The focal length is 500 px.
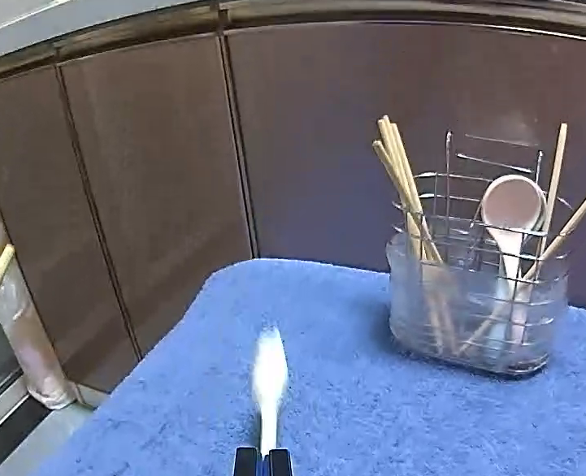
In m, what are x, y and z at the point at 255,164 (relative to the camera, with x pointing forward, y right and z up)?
(0.544, -0.040, 0.081)

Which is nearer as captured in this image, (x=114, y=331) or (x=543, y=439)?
(x=543, y=439)

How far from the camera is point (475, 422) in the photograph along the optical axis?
0.332 metres

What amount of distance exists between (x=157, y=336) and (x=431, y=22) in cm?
60.4

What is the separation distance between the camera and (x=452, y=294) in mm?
366

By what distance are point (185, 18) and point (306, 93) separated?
0.510ft

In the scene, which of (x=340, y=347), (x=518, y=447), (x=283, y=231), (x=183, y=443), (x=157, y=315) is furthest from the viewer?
(x=157, y=315)

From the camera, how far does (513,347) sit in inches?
14.03

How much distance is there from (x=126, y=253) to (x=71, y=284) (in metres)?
0.176

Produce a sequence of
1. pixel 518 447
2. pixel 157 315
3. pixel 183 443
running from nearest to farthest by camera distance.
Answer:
pixel 518 447, pixel 183 443, pixel 157 315

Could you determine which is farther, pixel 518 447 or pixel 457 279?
pixel 457 279

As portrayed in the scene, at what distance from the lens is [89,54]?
0.560 meters

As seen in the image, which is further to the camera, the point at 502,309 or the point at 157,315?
the point at 157,315

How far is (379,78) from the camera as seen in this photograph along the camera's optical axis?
1.456 ft

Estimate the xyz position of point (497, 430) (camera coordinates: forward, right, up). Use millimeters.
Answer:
(324, 152, -133)

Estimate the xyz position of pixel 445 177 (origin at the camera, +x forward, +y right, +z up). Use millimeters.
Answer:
(461, 144, 61)

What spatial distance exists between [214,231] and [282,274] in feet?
0.388

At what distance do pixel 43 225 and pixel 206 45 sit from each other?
1.453ft

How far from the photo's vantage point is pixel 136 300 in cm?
73.9

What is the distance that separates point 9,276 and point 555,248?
935 mm

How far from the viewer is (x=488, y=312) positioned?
357 mm

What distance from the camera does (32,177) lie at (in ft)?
2.333

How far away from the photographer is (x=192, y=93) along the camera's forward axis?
533 mm
